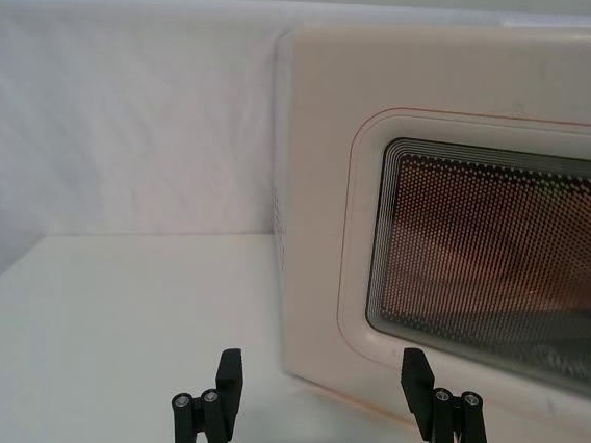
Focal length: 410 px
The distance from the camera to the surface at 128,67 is 48.1 centimetres.
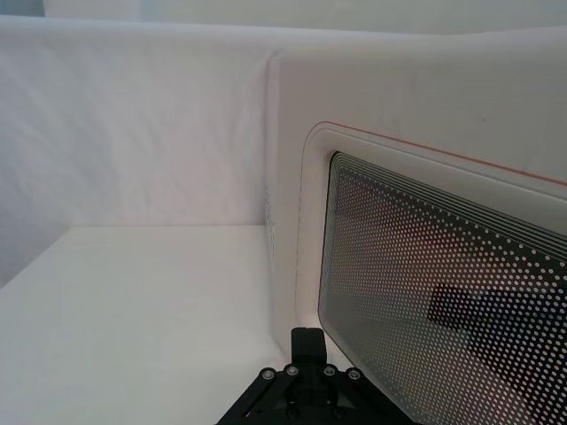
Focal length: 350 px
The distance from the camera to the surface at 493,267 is 12.7 centimetres.
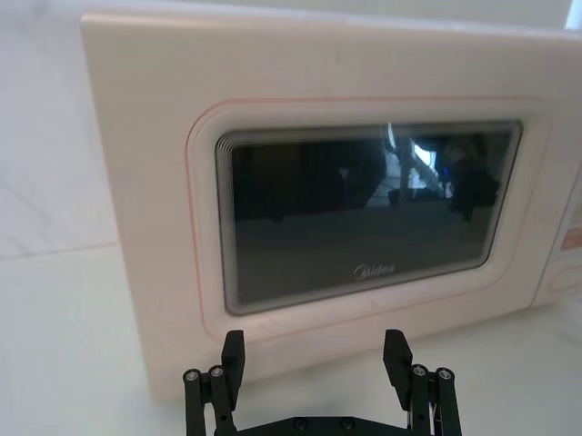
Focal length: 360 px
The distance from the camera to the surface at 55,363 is 29.6 centimetres.
